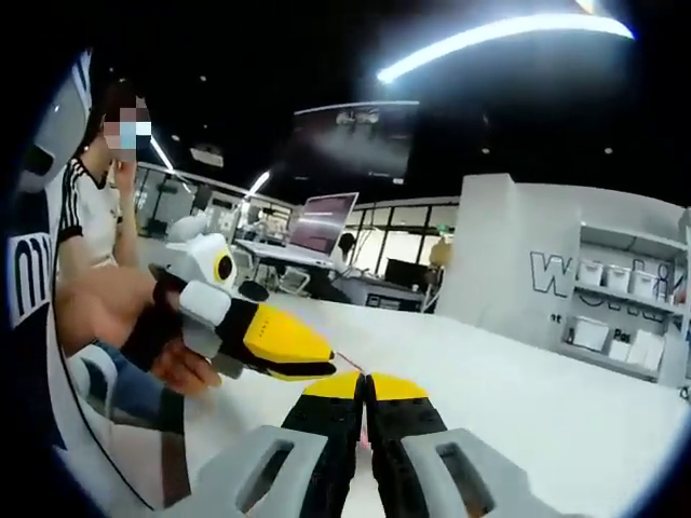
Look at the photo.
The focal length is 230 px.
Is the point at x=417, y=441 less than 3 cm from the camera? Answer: nope
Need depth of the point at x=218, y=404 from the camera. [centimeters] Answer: 15 cm
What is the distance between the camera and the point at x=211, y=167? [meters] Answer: 4.27 m
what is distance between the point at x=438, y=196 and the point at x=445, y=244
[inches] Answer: 63 in
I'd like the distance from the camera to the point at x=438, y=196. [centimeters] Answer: 391 cm
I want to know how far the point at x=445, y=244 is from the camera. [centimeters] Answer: 274 cm
